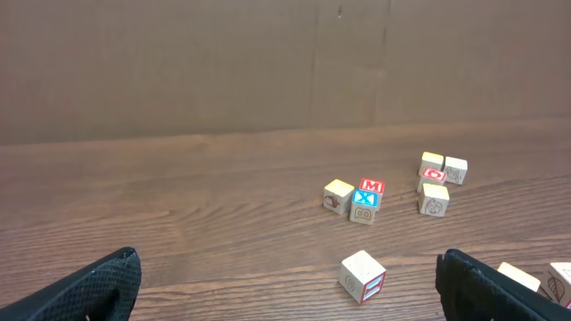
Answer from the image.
If motion from the pale block at (361, 271)'s position to the white block at (455, 164)'s position continued one more equal step, would it end up to the left or right of the white block at (455, 164)?
right

Drawing a vertical divider line midway between the white block at (455, 164) and the pale block at (361, 271), which side of it is the white block at (455, 164) on, right or left?
right

If the pale block at (361, 271) were perfectly sharp in this shot, would any blur on the white block at (455, 164) come from it being in front of the focus or behind the focus?
behind the focus

